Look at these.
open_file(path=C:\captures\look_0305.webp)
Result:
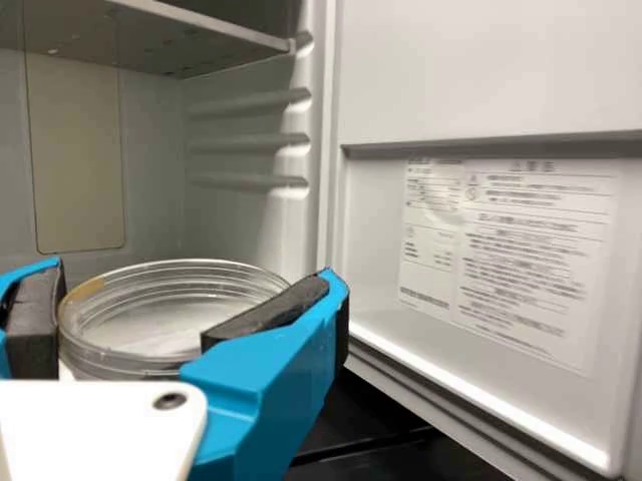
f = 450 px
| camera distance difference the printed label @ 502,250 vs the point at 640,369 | 7.6 centimetres |
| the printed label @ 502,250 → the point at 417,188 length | 9.3 centimetres |
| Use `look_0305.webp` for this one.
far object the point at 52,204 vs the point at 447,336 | the point at 52,204 |
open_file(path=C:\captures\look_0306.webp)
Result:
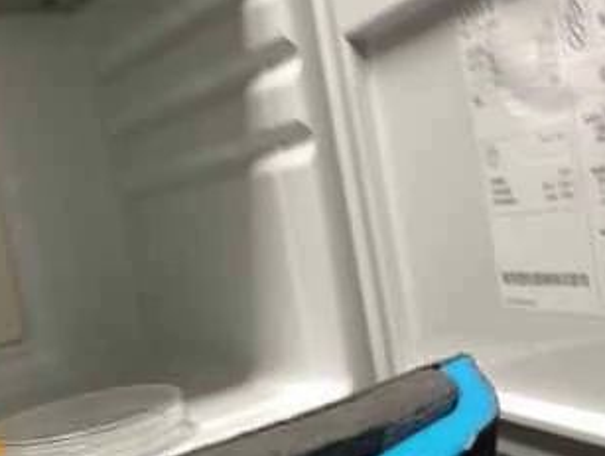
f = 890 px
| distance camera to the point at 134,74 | 67.8 centimetres |
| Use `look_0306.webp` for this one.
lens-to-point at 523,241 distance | 36.5 centimetres |
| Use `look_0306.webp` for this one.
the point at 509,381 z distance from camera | 39.1 centimetres |
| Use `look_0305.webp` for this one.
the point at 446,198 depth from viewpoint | 35.1 centimetres |
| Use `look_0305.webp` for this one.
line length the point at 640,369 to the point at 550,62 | 18.1 centimetres |
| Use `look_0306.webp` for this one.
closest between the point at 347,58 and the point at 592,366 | the point at 592,366 |
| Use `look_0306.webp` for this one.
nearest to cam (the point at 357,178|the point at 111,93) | the point at 357,178 |
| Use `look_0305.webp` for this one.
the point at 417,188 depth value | 37.7 centimetres |
